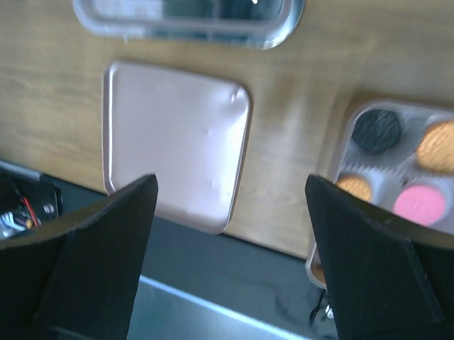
[request] Swiping the pink lid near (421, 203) away from the gripper: left or right, from the camera's view?
Options: left | right
[reply] right
[request] If a printed copy of the photo were rotated by 180 degrees twice, where would the pink lid be, left or right?
Options: right | left
[reply] right
